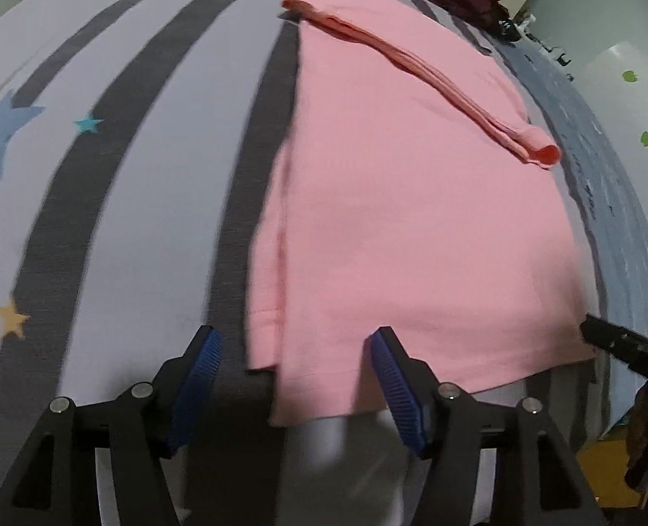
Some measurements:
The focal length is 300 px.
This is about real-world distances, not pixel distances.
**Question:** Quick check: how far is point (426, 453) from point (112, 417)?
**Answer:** approx. 3.3 inches

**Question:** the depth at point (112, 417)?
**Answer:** approx. 2.2 inches

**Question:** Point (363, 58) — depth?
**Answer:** approx. 7.9 inches

